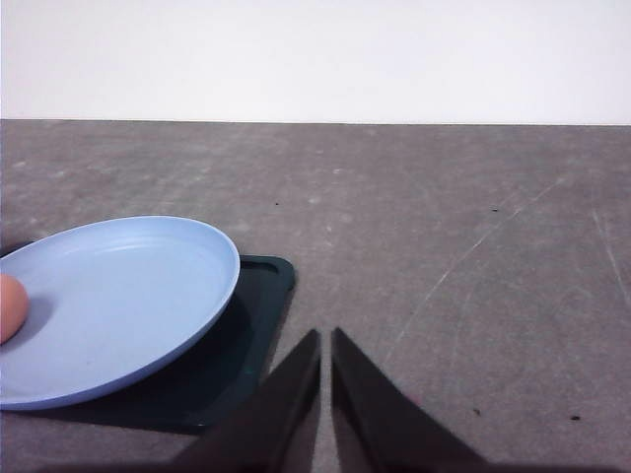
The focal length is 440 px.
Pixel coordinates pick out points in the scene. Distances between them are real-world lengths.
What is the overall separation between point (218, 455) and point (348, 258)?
0.322 metres

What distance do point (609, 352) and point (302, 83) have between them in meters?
0.559

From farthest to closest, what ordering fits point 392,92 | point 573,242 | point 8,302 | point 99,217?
point 392,92 > point 99,217 > point 573,242 > point 8,302

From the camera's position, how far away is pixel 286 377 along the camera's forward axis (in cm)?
9.3

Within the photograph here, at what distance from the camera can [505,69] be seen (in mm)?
649

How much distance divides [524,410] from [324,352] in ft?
0.637

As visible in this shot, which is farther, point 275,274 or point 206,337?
point 275,274

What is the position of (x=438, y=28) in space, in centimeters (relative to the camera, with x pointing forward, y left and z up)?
(63.3, -16.1, 29.3)

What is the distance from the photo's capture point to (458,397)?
260mm

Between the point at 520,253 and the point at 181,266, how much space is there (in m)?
0.285

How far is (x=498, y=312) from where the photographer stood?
0.322m

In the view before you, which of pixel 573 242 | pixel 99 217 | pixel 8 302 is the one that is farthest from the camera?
pixel 99 217

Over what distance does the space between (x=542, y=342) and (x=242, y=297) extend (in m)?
0.212

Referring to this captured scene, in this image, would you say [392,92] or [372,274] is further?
[392,92]

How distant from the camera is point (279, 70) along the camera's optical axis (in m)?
0.691

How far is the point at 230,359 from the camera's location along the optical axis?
0.283 metres

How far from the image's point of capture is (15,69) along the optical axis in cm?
74.1

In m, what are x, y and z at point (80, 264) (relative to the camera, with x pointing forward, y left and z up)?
(0.367, 0.199, -0.024)

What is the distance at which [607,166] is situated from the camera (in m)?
0.544

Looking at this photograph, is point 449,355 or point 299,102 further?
point 299,102

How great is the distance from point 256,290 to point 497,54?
51.7 centimetres

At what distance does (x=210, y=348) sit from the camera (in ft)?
0.958

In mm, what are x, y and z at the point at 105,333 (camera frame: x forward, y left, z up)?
(302, 147, -66)
